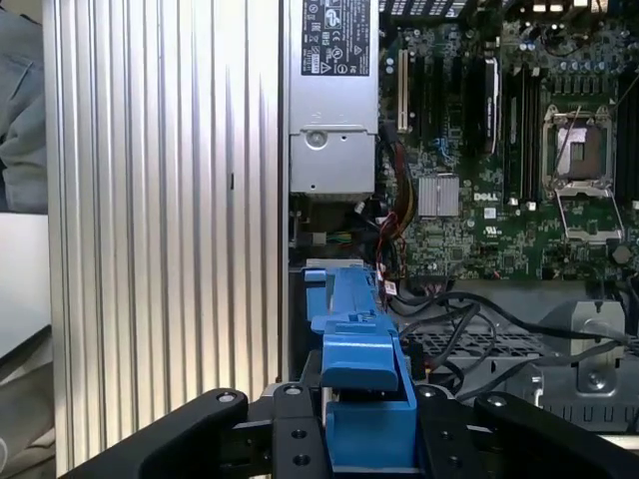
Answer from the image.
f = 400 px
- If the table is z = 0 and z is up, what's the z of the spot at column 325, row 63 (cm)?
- It's 16.9 centimeters up.
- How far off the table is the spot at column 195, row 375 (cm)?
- Its height is 0.0 centimeters.
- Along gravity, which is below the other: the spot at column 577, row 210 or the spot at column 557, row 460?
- The spot at column 577, row 210 is lower.
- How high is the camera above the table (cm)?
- The camera is at 46.3 centimeters.
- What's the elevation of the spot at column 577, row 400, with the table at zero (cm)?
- It's 10.6 centimeters up.
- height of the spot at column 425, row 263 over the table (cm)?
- Its height is 2.5 centimeters.
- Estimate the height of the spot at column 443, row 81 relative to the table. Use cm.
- It's 2.9 centimeters up.
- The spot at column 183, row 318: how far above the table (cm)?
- It's 0.0 centimeters up.
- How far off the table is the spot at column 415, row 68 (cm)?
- It's 3.0 centimeters up.
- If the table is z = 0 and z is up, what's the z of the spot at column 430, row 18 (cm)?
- It's 3.0 centimeters up.
